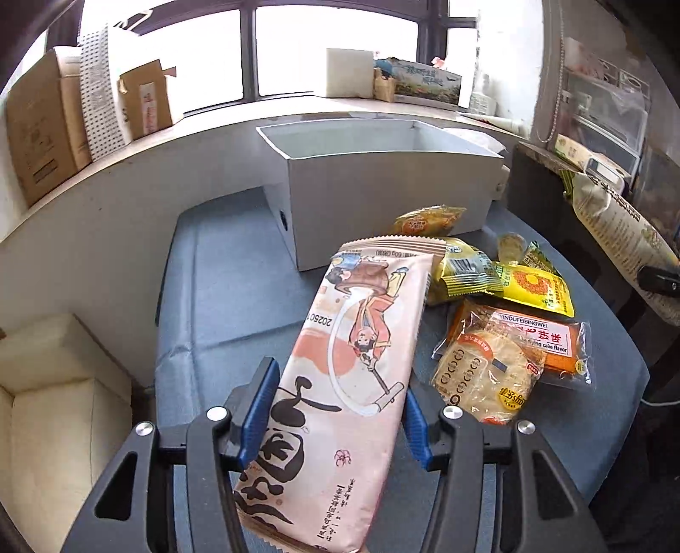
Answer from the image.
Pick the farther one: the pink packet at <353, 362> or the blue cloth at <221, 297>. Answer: Farther: the blue cloth
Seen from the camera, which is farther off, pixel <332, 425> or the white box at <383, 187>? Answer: The white box at <383, 187> is further.
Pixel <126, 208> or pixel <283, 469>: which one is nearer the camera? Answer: Pixel <283, 469> is closer to the camera.
